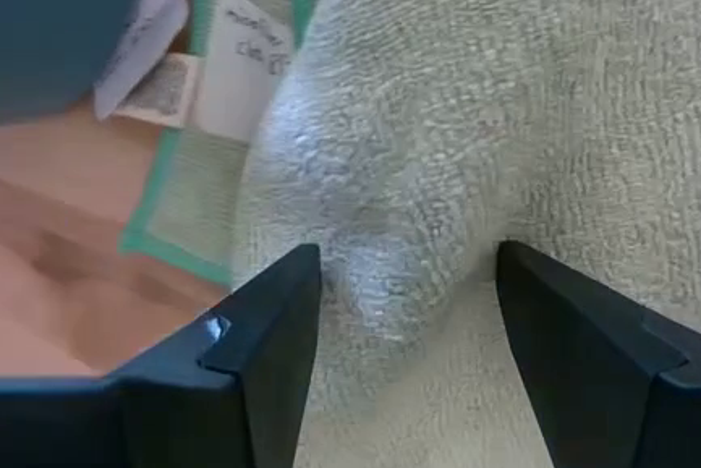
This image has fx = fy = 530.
> Is my end effector aligned on the green towel at [619, 86] inside 2.8 centimeters? Answer yes or no.
no
> distance from camera to the green towel at [619, 86]? Use cm. Just the number.
9.9
